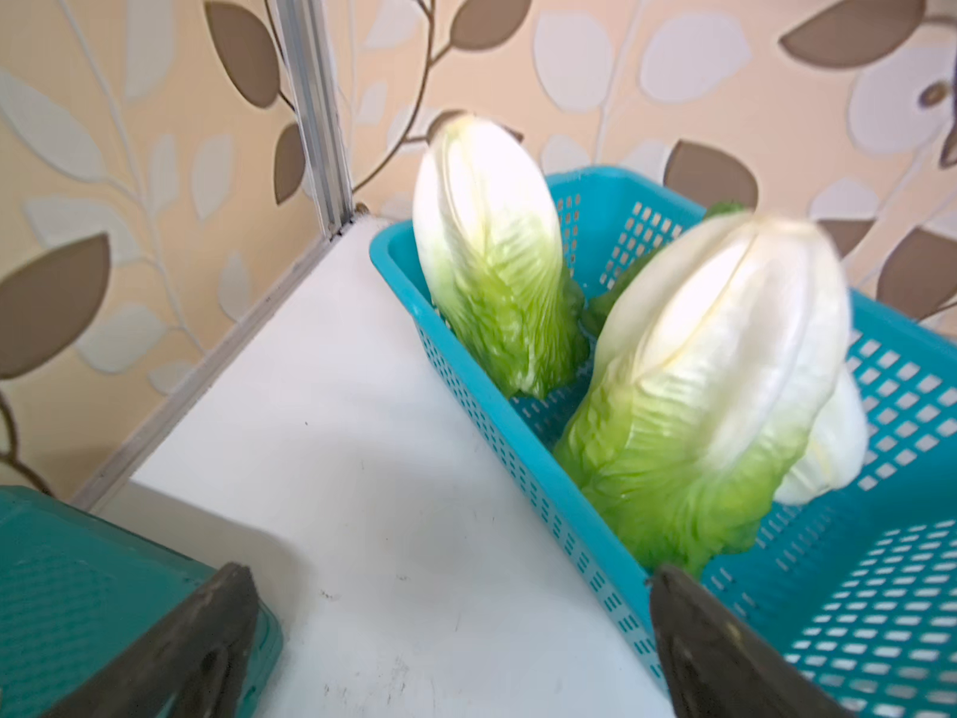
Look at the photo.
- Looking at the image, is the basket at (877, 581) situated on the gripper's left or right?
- right
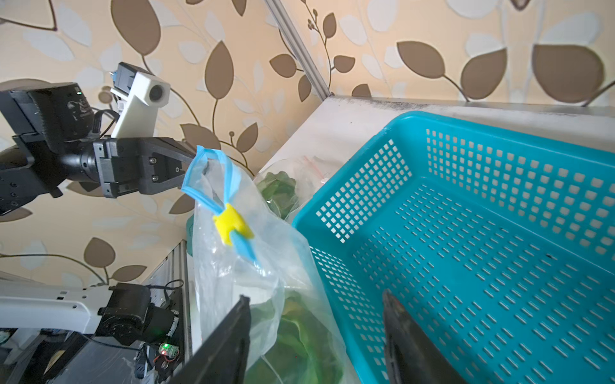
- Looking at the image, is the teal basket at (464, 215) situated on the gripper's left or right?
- right
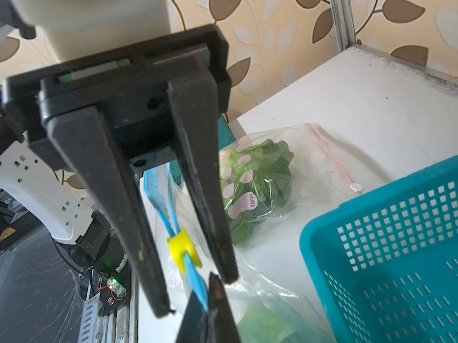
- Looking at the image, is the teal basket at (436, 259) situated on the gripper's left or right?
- right
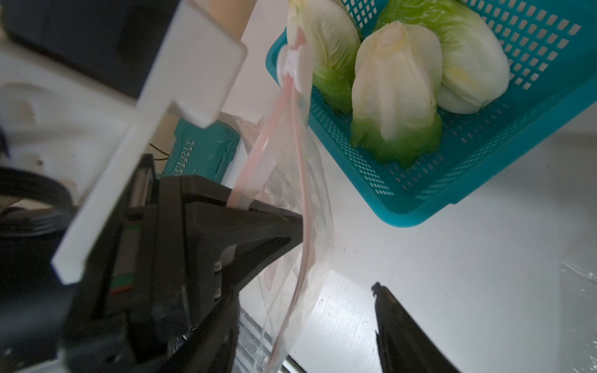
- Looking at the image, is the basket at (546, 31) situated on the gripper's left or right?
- right
